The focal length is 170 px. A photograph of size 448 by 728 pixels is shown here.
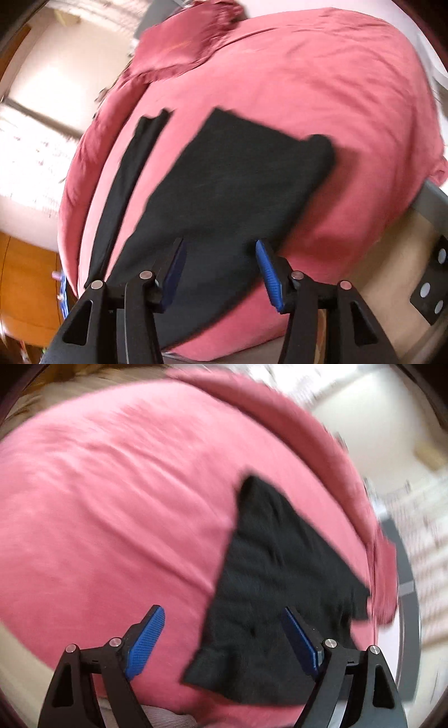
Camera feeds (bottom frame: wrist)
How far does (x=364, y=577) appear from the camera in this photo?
819 millimetres

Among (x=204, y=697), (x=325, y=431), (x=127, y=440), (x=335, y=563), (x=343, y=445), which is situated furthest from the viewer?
(x=343, y=445)

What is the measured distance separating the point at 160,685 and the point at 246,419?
30.87 inches

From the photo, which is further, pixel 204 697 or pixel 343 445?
pixel 343 445

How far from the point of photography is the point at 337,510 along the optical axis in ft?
2.580

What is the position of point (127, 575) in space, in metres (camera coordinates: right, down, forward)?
(-0.097, 0.021, 0.162)

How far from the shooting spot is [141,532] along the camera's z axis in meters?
0.181

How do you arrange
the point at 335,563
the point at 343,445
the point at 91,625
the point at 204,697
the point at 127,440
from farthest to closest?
the point at 343,445
the point at 335,563
the point at 127,440
the point at 204,697
the point at 91,625

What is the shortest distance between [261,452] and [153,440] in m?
0.331

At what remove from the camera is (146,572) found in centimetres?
17.4

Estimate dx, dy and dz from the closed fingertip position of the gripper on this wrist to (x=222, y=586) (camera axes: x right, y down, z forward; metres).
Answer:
(0.004, 0.005, 0.082)

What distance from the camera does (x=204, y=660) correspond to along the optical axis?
0.557ft

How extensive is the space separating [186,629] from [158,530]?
0.387ft

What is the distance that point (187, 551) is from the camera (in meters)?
0.207

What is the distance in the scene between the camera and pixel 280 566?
269 mm

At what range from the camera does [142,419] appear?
228 millimetres

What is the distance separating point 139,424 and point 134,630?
0.331 m

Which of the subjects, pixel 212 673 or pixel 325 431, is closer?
pixel 212 673

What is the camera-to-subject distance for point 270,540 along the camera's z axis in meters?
0.263

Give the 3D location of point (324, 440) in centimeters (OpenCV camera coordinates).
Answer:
(52.3, -57.2, 59.3)

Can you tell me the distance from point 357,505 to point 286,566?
1033 mm

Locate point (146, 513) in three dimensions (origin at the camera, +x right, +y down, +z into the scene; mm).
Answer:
(-88, -51, 190)

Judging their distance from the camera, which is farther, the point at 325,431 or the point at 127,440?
the point at 325,431

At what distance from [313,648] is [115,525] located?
0.207 m

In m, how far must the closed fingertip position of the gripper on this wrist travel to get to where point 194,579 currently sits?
0.077

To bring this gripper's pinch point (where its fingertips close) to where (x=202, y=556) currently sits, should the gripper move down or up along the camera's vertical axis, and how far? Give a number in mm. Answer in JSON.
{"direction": "up", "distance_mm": 34}

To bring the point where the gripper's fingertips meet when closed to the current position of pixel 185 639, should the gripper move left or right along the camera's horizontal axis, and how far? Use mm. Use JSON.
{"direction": "left", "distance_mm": 38}
